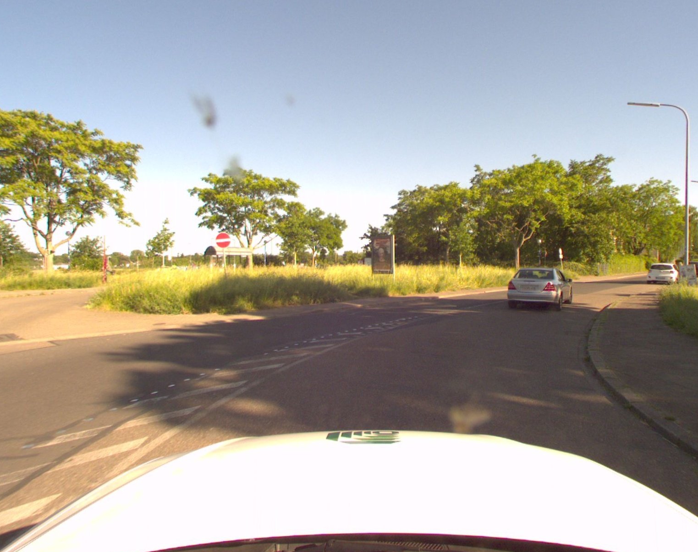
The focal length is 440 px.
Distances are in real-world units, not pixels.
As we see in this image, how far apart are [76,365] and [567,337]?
9.38 meters

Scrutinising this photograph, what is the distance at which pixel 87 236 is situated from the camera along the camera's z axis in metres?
76.9

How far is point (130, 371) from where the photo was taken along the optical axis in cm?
641

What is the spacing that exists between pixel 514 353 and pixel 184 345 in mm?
6143

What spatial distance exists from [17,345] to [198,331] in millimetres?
3455

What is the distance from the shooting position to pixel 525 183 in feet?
136

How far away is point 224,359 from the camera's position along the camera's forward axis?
733 cm

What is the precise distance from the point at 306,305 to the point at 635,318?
34.8 ft

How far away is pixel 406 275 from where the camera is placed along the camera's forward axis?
2419 cm

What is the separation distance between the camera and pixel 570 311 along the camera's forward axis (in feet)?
47.4

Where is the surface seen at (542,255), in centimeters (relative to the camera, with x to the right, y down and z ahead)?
(2228, -234, 5066)

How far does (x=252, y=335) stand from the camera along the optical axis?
980 centimetres

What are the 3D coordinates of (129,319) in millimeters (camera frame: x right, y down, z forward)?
(-6551, 1268, 13446)

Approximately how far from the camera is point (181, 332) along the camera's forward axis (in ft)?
34.8

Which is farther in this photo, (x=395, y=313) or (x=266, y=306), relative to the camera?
(x=266, y=306)

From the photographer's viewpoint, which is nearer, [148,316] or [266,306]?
[148,316]

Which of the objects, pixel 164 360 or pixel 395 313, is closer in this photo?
pixel 164 360

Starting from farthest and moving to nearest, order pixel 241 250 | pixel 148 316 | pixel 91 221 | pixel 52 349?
1. pixel 241 250
2. pixel 91 221
3. pixel 148 316
4. pixel 52 349

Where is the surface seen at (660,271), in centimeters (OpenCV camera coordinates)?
(2151, -30, 3025)

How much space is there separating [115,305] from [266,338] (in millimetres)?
10813

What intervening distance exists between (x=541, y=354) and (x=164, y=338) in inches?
299

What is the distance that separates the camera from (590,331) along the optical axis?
393 inches

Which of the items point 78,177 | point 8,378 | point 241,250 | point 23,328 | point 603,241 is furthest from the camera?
point 603,241
